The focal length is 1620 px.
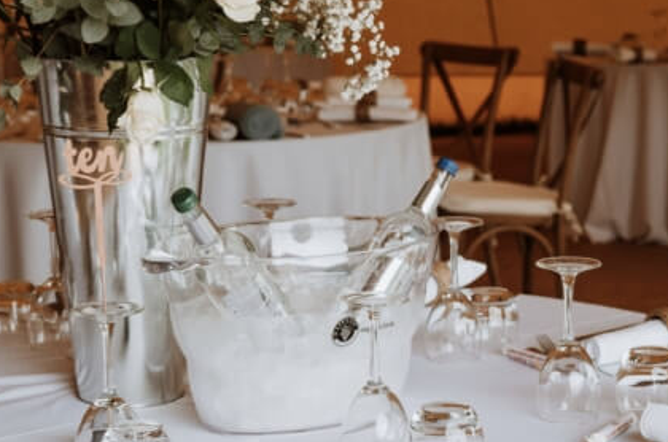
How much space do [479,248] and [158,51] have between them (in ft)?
13.5

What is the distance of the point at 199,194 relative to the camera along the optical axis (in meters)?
2.08

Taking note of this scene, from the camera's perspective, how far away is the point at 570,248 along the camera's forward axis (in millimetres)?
7438

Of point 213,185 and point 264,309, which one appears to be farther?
point 213,185

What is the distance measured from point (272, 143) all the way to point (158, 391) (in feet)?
9.73

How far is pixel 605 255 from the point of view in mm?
7508

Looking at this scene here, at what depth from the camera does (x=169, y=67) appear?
2031mm

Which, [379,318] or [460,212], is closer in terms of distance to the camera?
[379,318]

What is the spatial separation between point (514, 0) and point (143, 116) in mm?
8833

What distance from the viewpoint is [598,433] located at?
6.44 feet

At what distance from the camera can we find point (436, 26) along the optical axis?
10806 millimetres

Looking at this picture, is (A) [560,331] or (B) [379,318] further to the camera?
(A) [560,331]

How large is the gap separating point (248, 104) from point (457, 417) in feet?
11.8

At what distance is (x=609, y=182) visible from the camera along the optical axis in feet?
25.7

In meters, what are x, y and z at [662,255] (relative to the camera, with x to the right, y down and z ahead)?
(1.52, 0.16, 7.48)

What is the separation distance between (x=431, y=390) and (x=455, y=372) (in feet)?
0.33

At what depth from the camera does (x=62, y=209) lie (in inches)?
85.1

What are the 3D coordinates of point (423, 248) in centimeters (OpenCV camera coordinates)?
(11, 3, 202)

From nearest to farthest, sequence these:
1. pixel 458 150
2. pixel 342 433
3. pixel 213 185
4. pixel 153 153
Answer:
pixel 342 433
pixel 153 153
pixel 213 185
pixel 458 150

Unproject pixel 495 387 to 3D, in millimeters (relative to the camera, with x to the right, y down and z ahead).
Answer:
(220, 227, 2210)

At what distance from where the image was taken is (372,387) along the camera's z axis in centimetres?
179

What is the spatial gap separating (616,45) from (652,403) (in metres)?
6.32

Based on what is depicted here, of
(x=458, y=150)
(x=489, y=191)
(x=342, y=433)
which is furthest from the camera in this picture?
(x=458, y=150)
